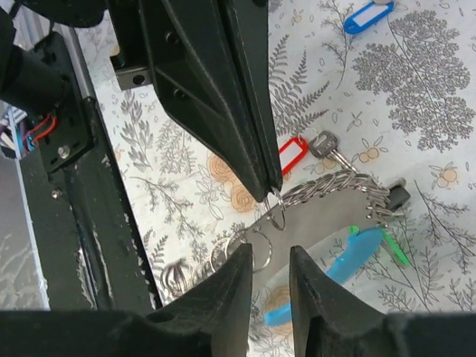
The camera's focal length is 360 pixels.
Prompt: Along the viewing direction, how far away is the blue tag at (x=372, y=13)?
Response: 316 mm.

Prompt: Sideways adjustment for the red-tagged key at (x=296, y=147)?
Response: From here, 22 mm right.

Prompt: How far forward, along the gripper's axis, is the red-tagged key at (x=296, y=147) from the tips of the jaws?
Response: Still 163 mm.

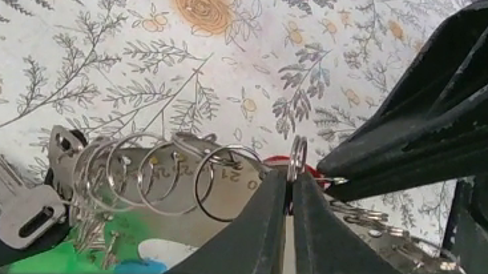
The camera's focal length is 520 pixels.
Prompt: Along the viewing direction, how far away is the silver key at (x=35, y=209)?
Response: 196 mm.

Prompt: Sideways adjustment for the silver key at (x=35, y=209)?
Response: From here, 97 mm left.

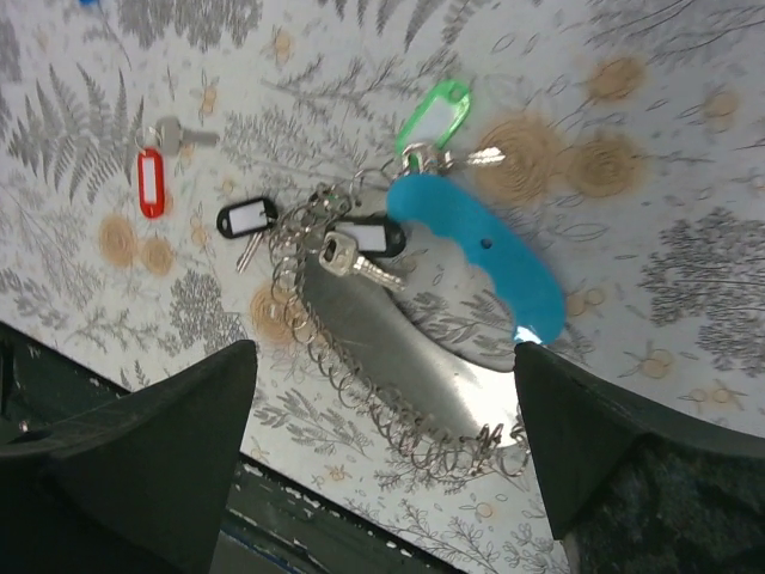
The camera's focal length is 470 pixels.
Prompt: Along the viewing direction, how far away is the red tag at (x=150, y=160)?
Response: 318 mm.

Prompt: Sideways adjustment for the red tag at (x=150, y=160)?
Response: From here, 162 mm left.

